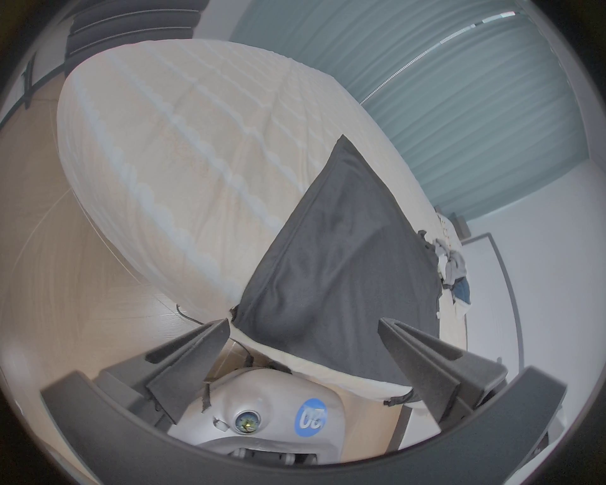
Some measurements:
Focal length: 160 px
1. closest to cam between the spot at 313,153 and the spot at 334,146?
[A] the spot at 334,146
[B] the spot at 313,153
B
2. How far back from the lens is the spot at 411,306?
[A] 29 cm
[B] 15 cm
A
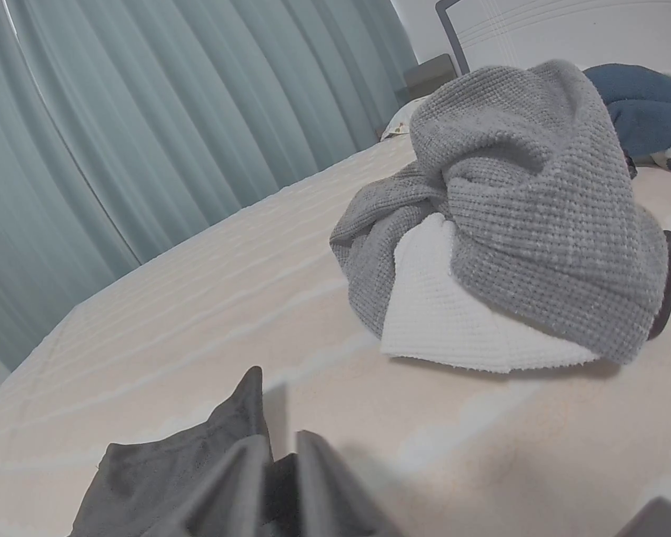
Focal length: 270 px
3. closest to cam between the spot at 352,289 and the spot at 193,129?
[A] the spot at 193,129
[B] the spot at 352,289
B
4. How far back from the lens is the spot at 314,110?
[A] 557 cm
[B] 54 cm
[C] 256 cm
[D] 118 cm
D
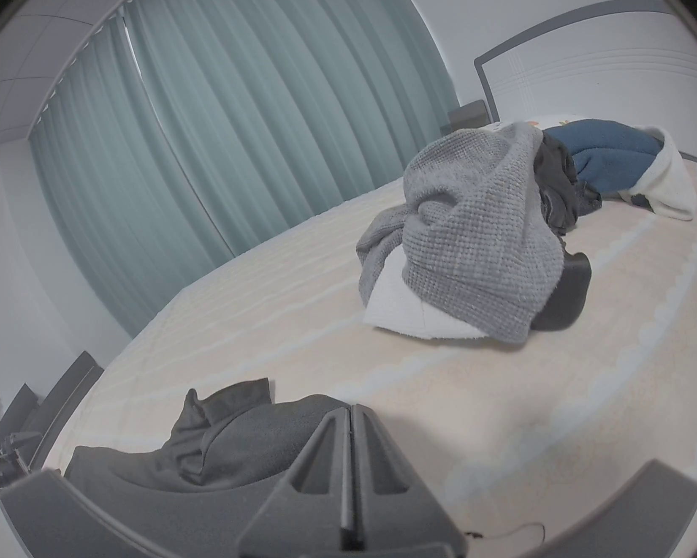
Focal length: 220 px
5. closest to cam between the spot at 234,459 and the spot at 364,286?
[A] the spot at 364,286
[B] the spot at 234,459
B
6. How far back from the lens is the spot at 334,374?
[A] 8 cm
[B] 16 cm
B
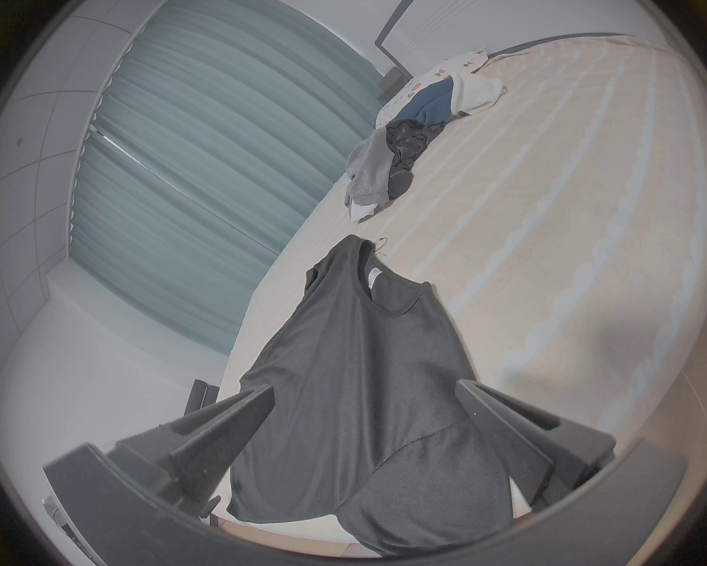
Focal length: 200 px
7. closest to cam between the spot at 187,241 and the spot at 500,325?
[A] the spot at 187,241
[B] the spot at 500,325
B
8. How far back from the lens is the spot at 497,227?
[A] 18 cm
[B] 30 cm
A
